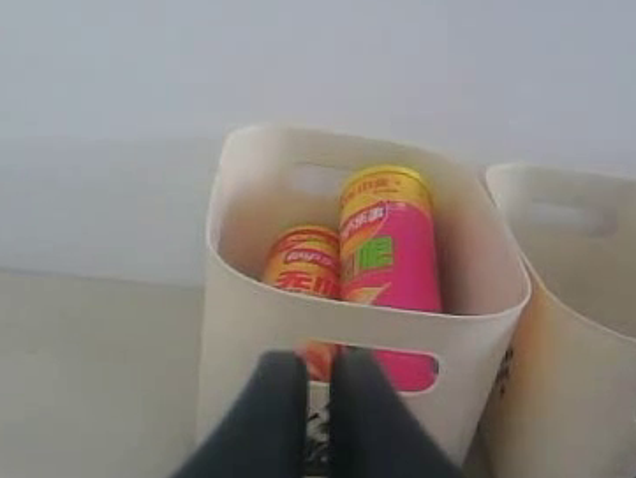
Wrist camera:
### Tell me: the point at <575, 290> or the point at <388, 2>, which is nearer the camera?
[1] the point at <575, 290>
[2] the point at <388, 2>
[2] the point at <388, 2>

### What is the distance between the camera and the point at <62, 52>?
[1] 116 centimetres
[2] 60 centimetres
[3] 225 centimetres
[2] 60 centimetres

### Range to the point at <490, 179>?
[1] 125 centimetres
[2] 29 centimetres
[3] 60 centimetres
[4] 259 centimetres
[3] 60 centimetres

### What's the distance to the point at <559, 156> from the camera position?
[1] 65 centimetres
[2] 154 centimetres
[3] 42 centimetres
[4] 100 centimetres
[1] 65 centimetres

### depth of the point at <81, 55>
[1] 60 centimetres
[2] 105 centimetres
[1] 60 centimetres

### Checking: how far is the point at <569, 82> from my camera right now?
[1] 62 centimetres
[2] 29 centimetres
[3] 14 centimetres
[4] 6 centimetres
[1] 62 centimetres

